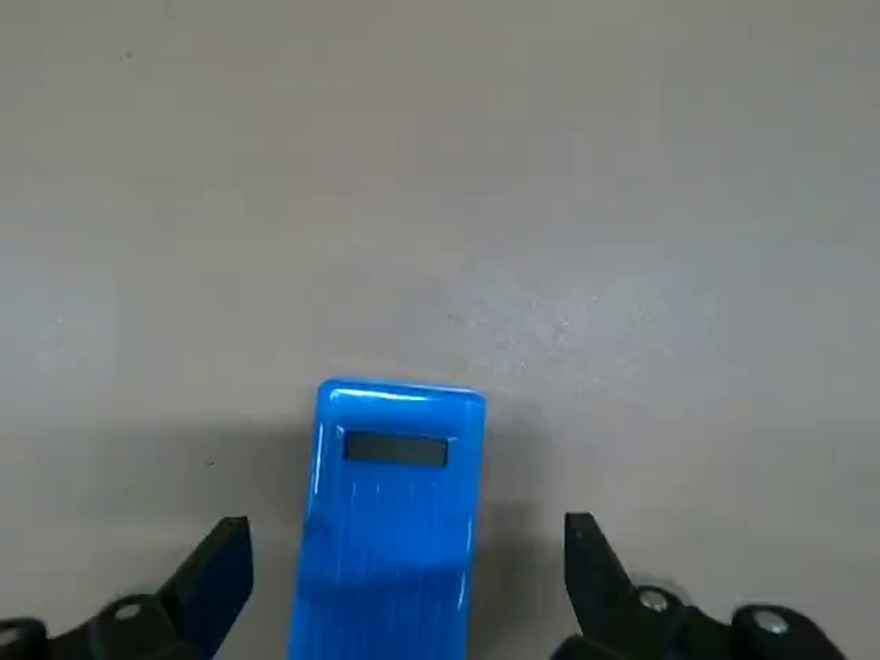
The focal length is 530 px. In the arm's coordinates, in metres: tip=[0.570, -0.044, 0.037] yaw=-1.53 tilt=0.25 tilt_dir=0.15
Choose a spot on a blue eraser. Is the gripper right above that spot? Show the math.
Blue eraser: at (389, 528)
Going straight down, the gripper lands at: (412, 518)
Gap right in the picture ≈ -0.006 m
Gap up in the picture ≈ -0.002 m
Picture right, in the arm's axes = (cos(yaw), sin(yaw)) = (cos(-1.53), sin(-1.53)) = (0.041, -0.999)
Picture up, in the arm's axes = (-sin(yaw), cos(yaw)) = (0.999, 0.041)
Move = gap right × picture right + gap up × picture up = -0.006 × (0.041, -0.999) + (-0.002) × (0.999, 0.041) = (-0.002, 0.006) m
New position = tip + move = (0.570, -0.044) + (-0.002, 0.006) = (0.568, -0.038) m
Distance to move = √((-0.002)² + 0.006²) = 0.006 m
Lined up (within 0.02 m)? 0.006 < 0.02, so yes
